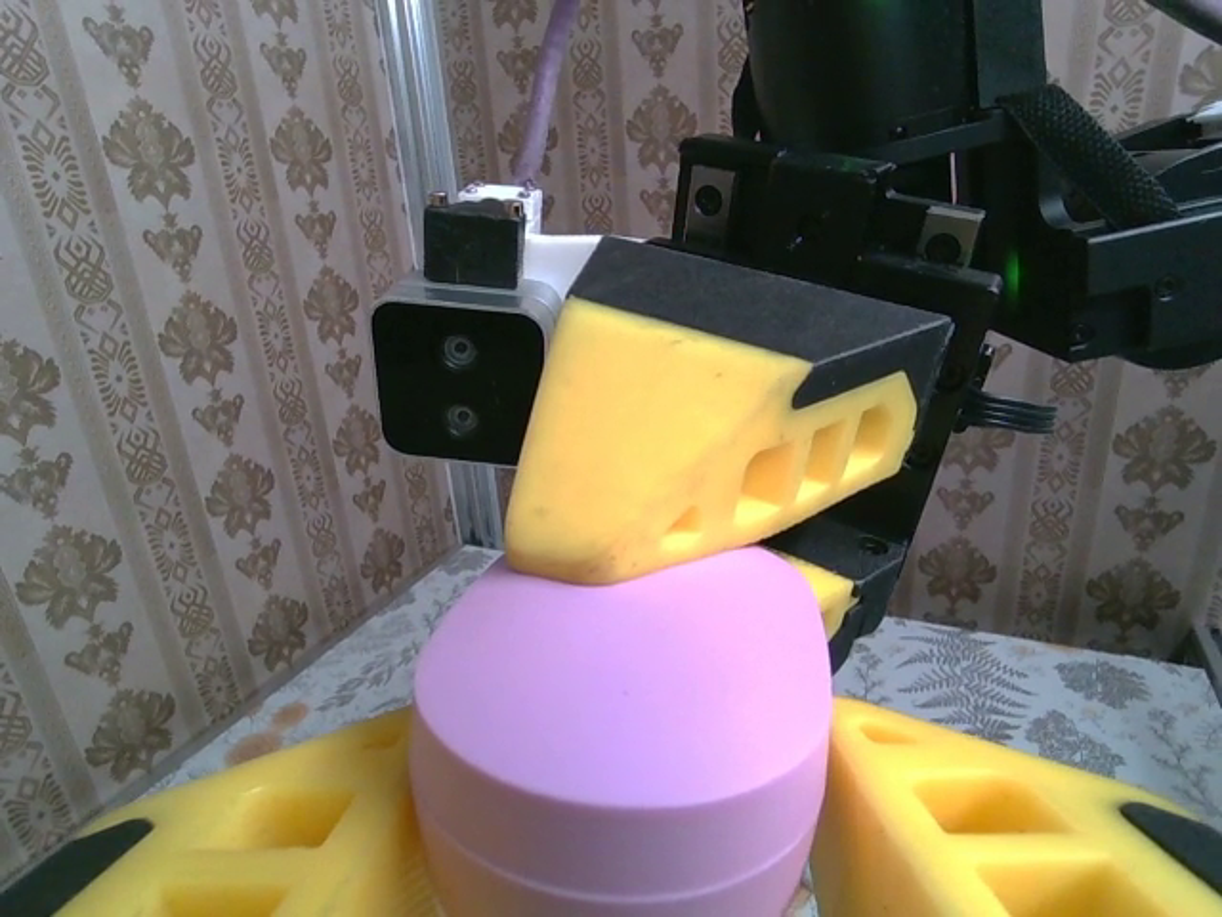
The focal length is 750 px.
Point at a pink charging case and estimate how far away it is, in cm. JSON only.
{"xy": [621, 740], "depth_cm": 6.3}
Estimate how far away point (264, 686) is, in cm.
66.1
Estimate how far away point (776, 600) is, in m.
0.083
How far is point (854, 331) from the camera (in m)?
0.096
